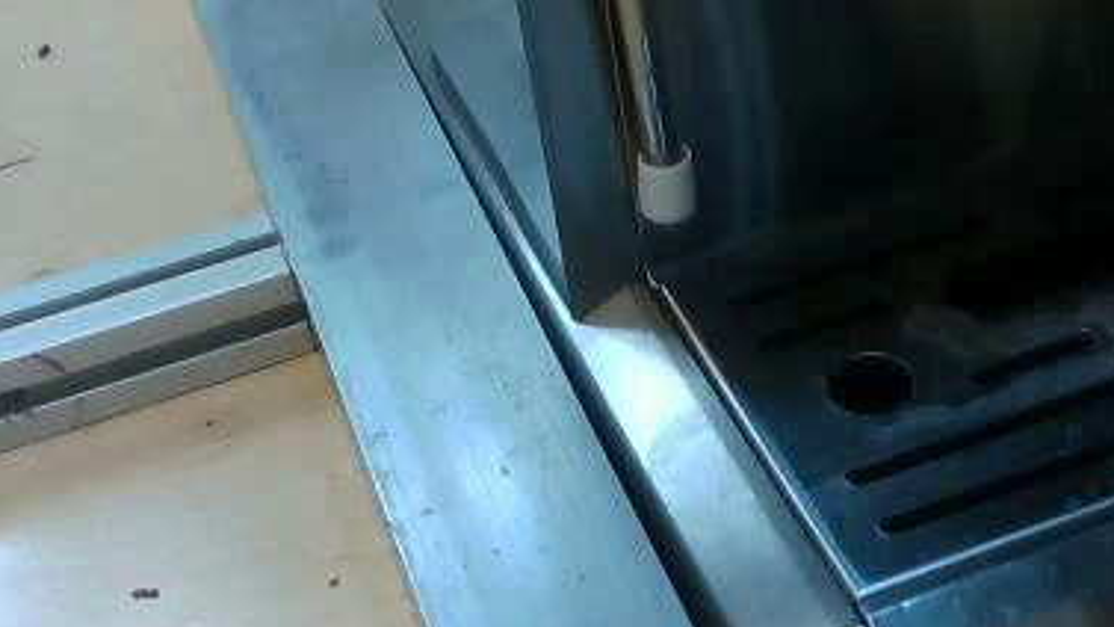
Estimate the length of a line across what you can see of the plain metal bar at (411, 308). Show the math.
Actual size ≈ 5.0 cm
Edge pixels: (320, 342), (512, 271)
Size in pixels = √((512 − 320)² + (342 − 271)²) = 205 px
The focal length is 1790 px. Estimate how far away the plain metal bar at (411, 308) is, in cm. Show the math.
Distance from the camera = focal length × actual size ÷ size in pixels = 1790 × 5.0 ÷ 205 = 43.7 cm
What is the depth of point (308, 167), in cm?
48.1
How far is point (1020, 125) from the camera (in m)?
0.436
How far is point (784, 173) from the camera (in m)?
0.419
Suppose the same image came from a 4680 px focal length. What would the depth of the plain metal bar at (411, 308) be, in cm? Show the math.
Distance from the camera = focal length × actual size ÷ size in pixels = 4680 × 5.0 ÷ 205 = 114.1 cm
